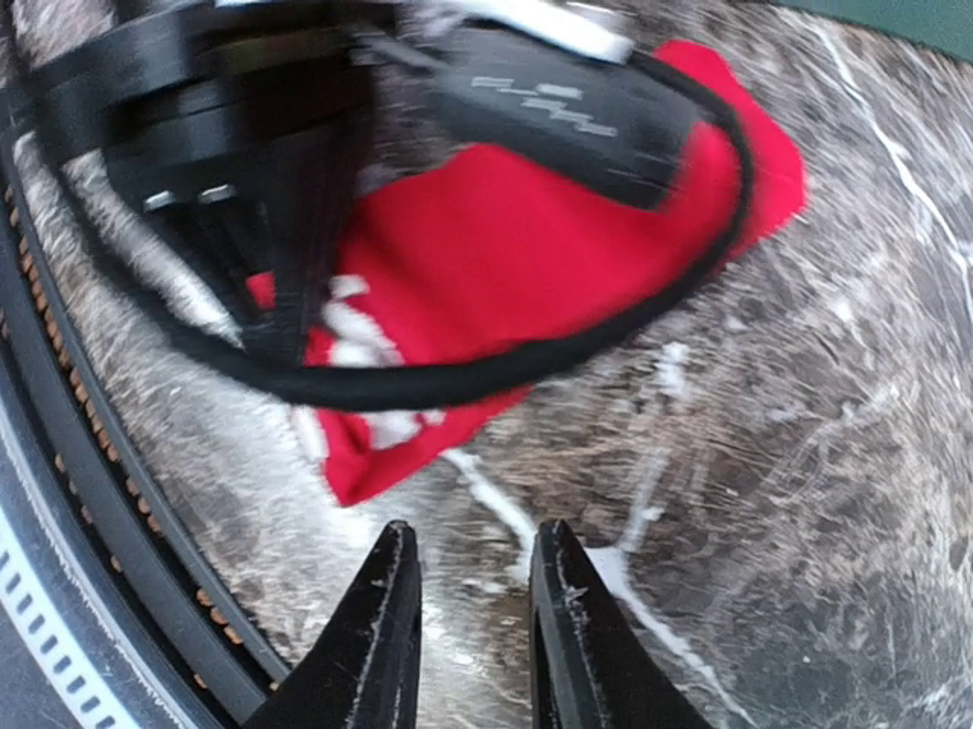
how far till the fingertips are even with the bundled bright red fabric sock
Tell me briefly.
Roughly 10.2cm ahead of the tips.

